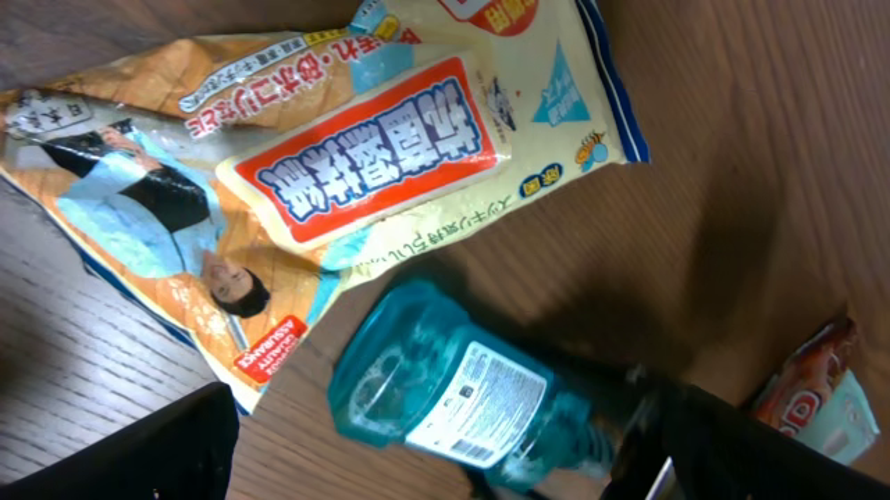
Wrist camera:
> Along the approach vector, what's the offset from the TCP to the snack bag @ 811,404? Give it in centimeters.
19.4 centimeters
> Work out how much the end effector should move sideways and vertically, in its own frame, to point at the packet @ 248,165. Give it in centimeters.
left: 6.6 centimeters, up: 3.1 centimeters
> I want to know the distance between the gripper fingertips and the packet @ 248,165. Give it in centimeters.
10.6 centimeters
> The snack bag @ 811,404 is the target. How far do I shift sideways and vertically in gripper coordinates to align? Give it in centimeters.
right: 28.8 centimeters, down: 19.3 centimeters
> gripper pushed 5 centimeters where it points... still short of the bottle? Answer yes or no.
yes
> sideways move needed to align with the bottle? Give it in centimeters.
left: 0.4 centimeters
